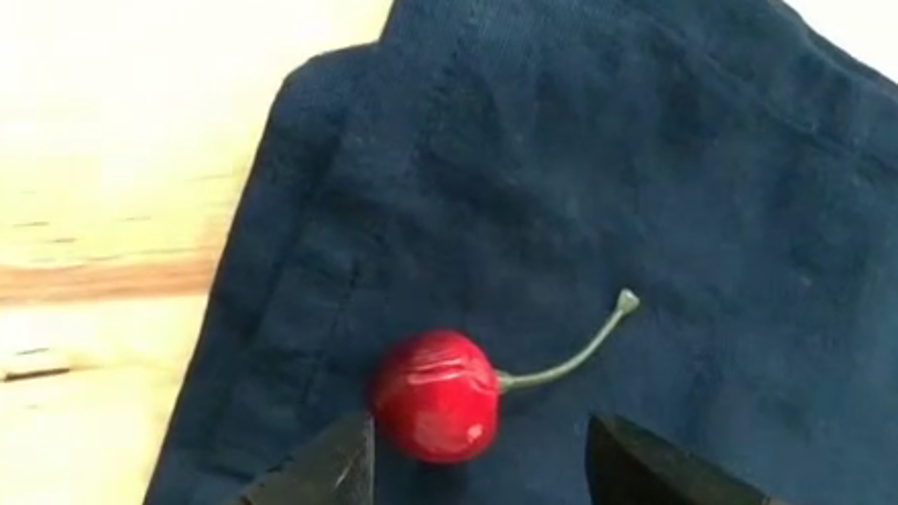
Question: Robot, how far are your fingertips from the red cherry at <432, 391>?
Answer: 14 millimeters

